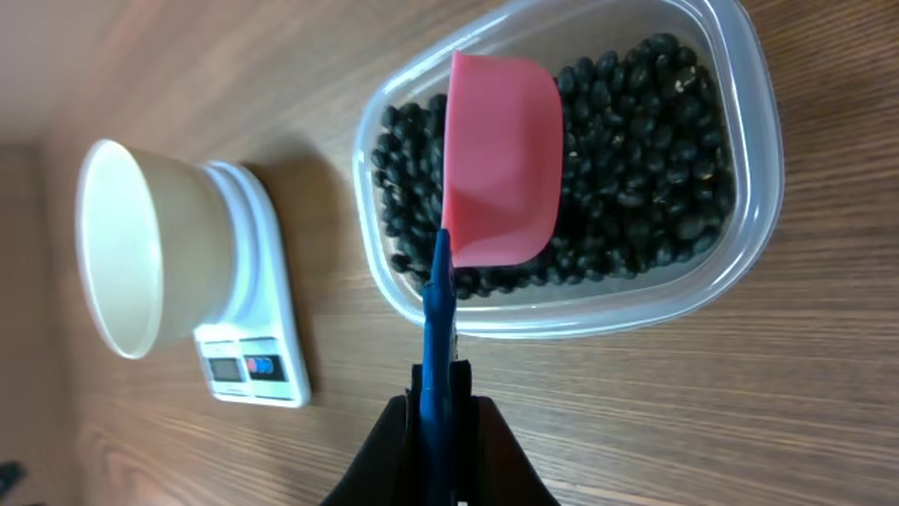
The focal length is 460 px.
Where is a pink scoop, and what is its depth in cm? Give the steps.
Position in the image: (503, 106)
Endpoints: (500, 264), (506, 58)
Size in pixels = √((506 - 500)² + (264 - 58)²) = 206 px
True size ≈ 6.4 cm
Distance from the camera = focal length × true size / size in pixels = 460 × 6.4 / 206 = 14.3 cm
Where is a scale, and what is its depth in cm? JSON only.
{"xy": [247, 345], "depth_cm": 39.8}
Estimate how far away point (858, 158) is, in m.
0.16
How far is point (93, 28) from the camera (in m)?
0.59
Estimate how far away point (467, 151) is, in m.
0.13
